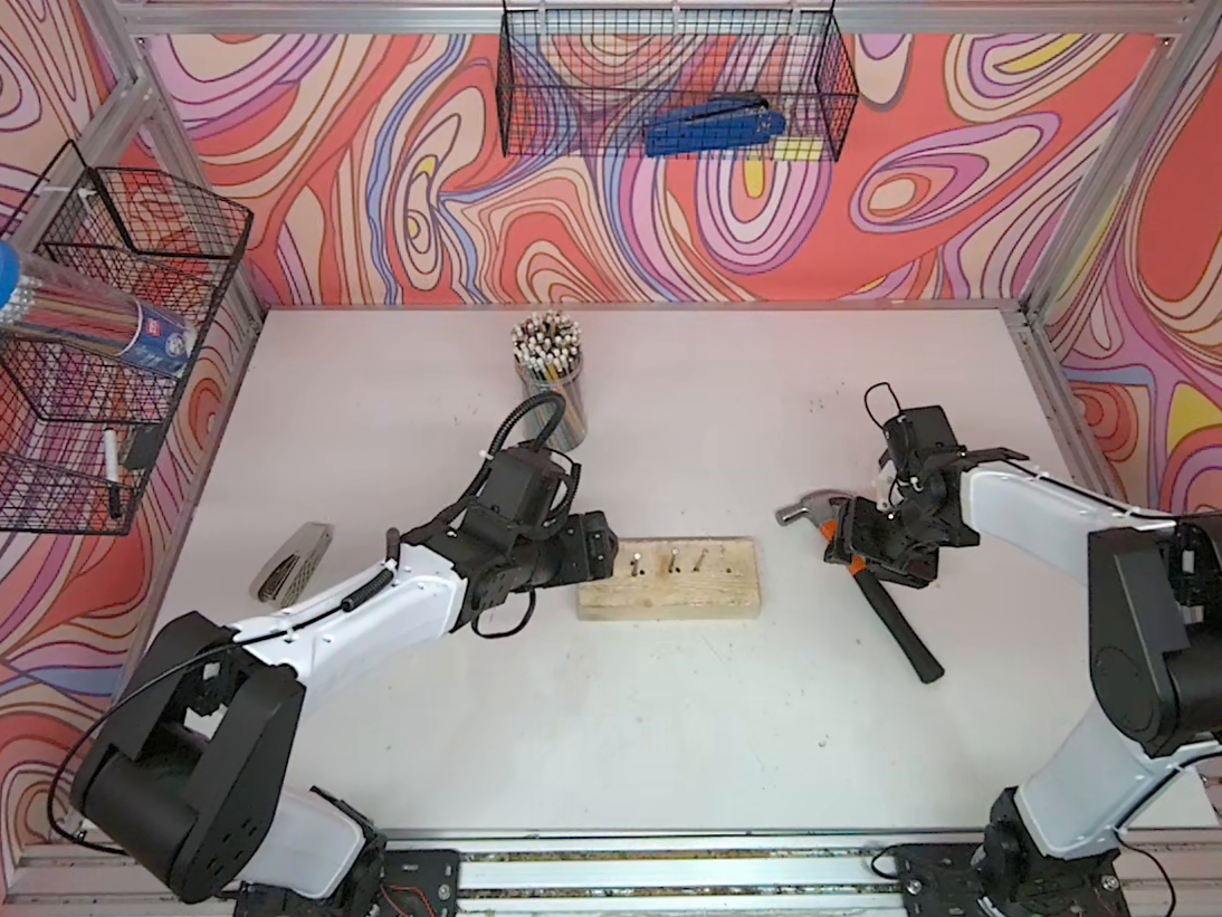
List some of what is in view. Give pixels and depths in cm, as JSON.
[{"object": "grey stapler", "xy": [285, 571], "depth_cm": 93.4}, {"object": "blue tool in basket", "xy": [690, 127], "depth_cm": 83.4}]
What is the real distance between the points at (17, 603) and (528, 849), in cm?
53.8
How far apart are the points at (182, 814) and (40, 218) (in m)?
0.60
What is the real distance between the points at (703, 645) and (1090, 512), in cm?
45.5
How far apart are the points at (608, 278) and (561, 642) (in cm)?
55.6
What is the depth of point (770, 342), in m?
1.24
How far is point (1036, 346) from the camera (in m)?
1.23
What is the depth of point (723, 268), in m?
1.22
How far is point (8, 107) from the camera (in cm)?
76.1
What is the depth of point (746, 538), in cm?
96.0
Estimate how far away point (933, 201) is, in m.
1.14
